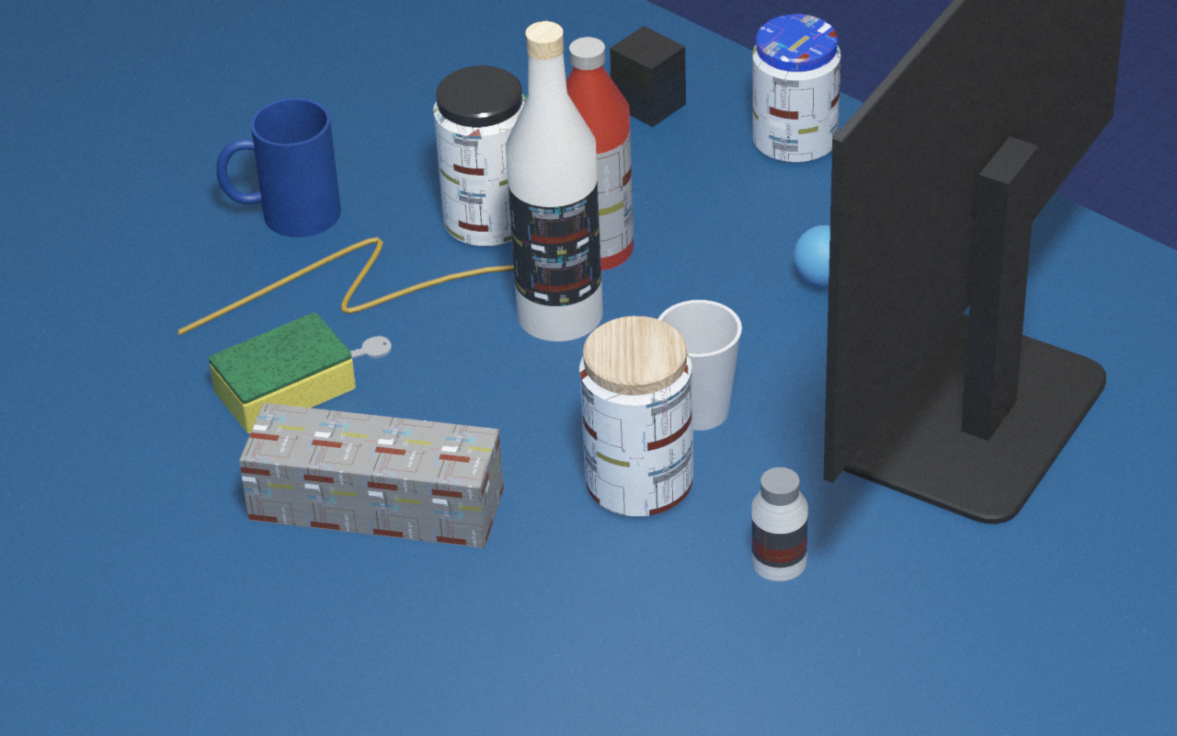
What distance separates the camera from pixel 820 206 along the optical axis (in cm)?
262.2

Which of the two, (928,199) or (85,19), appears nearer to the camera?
(928,199)

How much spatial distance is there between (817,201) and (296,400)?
533mm

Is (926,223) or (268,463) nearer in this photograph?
(926,223)

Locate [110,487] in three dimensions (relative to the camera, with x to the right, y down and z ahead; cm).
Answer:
(-39.8, 9.9, 237.8)

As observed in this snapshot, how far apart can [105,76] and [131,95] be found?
1.70 inches

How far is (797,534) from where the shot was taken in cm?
224.2

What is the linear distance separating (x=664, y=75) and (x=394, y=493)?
23.61 inches

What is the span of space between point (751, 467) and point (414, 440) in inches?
11.18

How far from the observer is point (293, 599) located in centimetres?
227.4

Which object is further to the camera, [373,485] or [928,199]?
[373,485]

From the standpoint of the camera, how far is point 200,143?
2.727m

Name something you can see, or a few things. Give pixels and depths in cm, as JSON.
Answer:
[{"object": "bottle", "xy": [779, 526], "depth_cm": 222.9}, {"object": "monitor", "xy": [955, 244], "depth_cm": 220.9}]

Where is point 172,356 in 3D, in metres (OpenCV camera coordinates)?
(-0.364, -0.010, 2.499)

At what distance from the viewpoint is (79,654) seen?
7.343 ft

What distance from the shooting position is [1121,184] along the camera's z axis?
146.26 inches

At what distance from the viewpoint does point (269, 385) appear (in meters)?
2.405

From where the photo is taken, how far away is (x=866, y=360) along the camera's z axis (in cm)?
211.7
